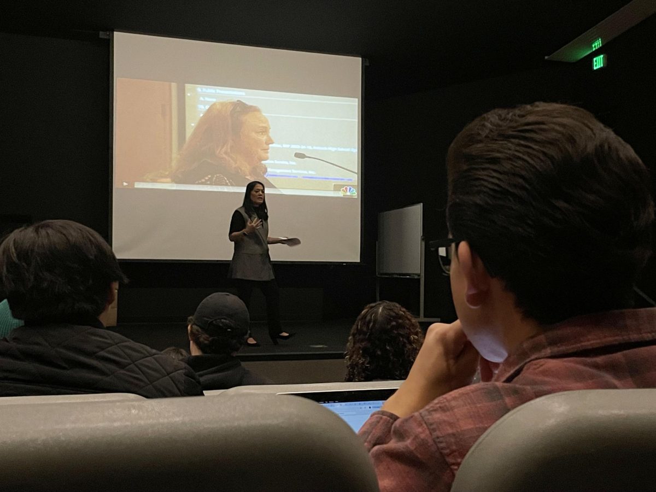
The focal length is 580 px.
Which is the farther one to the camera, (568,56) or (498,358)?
(568,56)

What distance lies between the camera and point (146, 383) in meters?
1.15

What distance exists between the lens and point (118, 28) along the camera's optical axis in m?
5.47

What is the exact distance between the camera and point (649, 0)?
17.0 ft

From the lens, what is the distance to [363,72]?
6.12 meters

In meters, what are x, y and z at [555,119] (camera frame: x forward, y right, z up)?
(0.57, 0.23, 0.13)

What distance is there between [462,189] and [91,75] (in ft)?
19.4

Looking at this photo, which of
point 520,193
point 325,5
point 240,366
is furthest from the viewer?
point 325,5

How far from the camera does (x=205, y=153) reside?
5621 mm

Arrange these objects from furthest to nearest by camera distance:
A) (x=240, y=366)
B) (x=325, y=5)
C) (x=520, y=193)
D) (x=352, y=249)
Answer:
(x=352, y=249) > (x=325, y=5) > (x=240, y=366) > (x=520, y=193)

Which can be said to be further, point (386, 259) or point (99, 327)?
point (386, 259)

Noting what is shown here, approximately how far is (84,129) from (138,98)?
717 millimetres

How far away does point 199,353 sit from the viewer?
203 cm

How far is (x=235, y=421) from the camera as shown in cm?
35

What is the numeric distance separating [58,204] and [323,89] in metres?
2.90

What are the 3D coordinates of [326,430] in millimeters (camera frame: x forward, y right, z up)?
(357, -1, -115)

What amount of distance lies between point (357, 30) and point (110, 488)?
5.77 meters

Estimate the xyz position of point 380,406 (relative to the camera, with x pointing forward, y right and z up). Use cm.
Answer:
(108, 10, -30)

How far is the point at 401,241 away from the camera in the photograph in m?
6.25

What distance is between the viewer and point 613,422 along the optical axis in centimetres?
38

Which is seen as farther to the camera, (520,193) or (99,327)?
(99,327)

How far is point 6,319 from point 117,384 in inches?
44.1

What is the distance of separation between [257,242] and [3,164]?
287 cm
